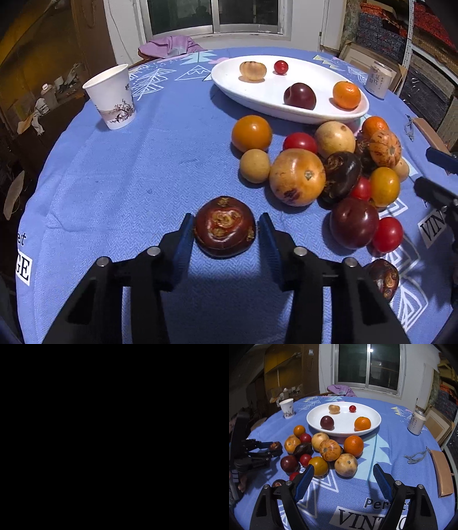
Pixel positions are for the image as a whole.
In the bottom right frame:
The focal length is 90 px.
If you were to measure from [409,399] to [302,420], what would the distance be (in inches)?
59.17

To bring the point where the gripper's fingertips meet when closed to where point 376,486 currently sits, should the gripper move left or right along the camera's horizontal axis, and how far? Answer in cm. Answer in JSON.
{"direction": "right", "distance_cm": 6.0}

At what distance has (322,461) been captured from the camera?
0.148 meters

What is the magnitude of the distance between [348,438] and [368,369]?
145.3cm

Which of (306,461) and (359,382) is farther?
(359,382)

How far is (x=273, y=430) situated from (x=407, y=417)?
658mm

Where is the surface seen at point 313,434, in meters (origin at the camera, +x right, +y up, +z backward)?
(-0.093, 0.021, -0.254)

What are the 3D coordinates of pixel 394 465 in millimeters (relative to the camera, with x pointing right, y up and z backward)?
(114, -55, -172)

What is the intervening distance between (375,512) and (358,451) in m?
0.121

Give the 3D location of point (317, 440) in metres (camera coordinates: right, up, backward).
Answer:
(-0.059, 0.002, -0.188)

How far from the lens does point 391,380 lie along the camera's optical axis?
101.9cm

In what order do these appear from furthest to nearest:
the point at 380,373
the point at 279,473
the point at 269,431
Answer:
the point at 380,373
the point at 269,431
the point at 279,473

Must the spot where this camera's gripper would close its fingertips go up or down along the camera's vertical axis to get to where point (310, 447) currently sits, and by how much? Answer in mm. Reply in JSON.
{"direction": "up", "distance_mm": 24}

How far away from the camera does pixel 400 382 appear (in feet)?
3.140

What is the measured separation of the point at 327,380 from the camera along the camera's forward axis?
121.1cm

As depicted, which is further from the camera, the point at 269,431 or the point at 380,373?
the point at 380,373

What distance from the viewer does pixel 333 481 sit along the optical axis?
151mm

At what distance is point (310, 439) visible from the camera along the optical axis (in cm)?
21.0

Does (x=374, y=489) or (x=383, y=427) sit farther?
(x=383, y=427)

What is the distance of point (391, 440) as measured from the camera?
0.241m

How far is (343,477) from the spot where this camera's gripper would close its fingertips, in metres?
0.043

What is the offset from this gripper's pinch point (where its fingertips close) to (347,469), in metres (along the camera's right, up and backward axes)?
(0.004, -0.012, -0.015)

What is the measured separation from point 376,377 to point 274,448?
1554 mm

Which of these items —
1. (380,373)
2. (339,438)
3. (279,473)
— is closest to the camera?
(279,473)

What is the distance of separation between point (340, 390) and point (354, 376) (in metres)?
0.511

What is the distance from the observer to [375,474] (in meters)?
0.106

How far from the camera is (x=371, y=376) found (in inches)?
42.89
